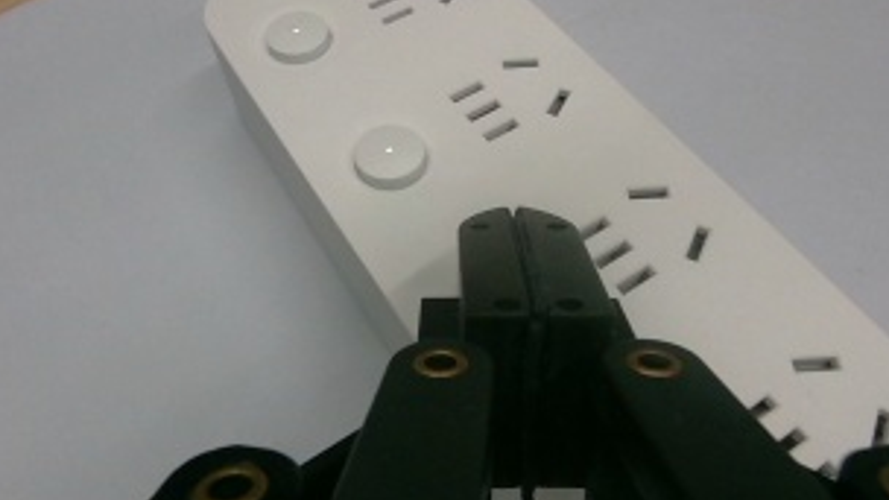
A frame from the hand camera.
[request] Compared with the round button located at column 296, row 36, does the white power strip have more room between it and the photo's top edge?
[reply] yes
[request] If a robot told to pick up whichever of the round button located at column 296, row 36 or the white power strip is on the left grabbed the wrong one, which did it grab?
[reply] the white power strip
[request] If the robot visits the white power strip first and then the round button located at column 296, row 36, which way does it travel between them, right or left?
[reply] left
